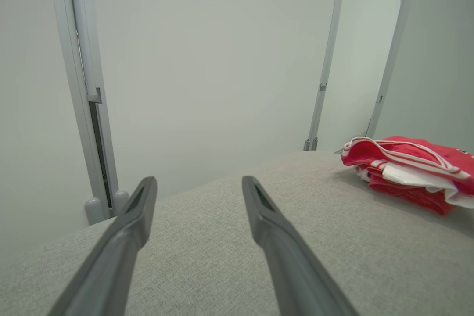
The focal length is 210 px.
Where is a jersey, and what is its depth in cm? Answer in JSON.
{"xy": [410, 170], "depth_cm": 28.0}
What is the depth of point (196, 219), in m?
0.266
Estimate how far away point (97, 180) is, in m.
0.552
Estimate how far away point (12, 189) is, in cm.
43.5
